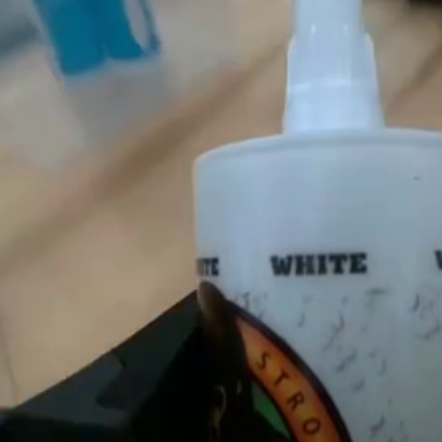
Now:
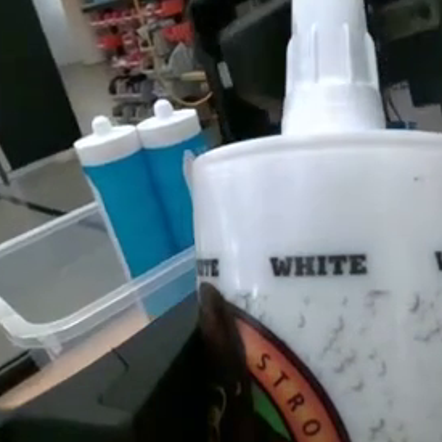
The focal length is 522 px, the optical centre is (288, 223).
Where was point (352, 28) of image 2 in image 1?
moved
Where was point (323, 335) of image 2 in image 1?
moved
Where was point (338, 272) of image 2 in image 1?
moved
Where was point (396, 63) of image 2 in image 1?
out of view
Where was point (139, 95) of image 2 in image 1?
out of view
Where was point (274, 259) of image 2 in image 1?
moved
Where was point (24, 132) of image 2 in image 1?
out of view
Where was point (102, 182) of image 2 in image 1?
out of view
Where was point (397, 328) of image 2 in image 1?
moved
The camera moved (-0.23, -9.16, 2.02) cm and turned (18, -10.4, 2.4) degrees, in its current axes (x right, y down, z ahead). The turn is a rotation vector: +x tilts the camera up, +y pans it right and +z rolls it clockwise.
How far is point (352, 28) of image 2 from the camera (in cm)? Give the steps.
Same point in image 1: it moved, so can't triangulate
Depth by eye ≈ 8.3 cm
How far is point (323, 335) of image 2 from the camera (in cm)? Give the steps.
Same point in image 1: it moved, so can't triangulate
Depth by eye ≈ 6.6 cm
